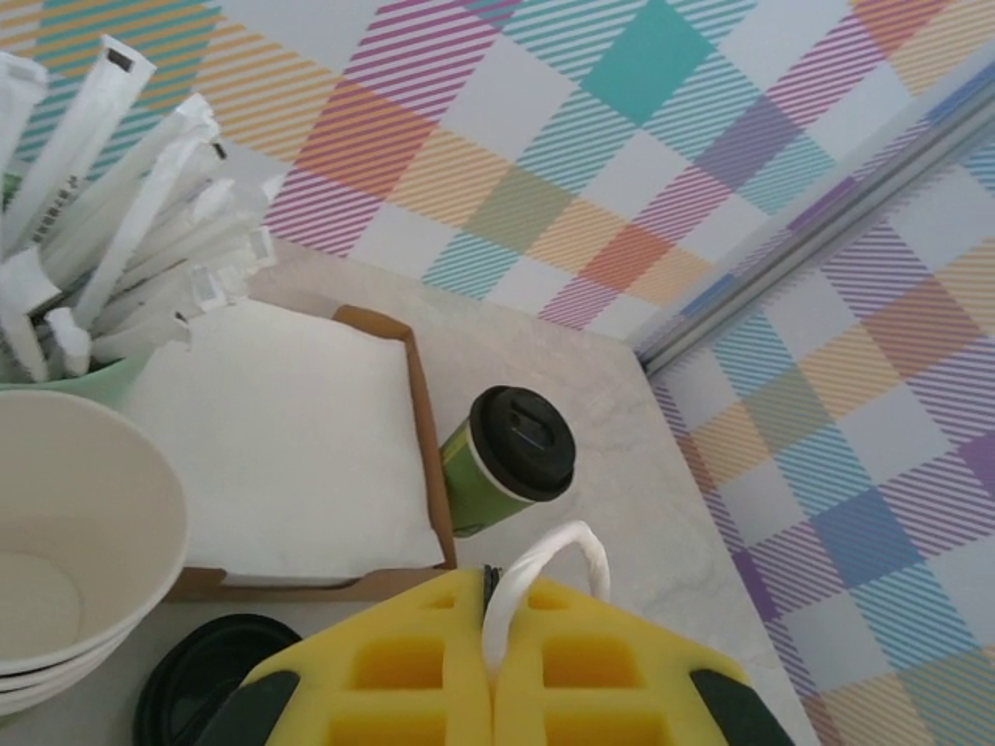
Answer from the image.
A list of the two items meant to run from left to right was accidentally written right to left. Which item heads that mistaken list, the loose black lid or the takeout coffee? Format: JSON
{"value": "the takeout coffee"}
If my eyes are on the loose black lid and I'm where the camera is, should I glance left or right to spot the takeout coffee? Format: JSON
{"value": "right"}
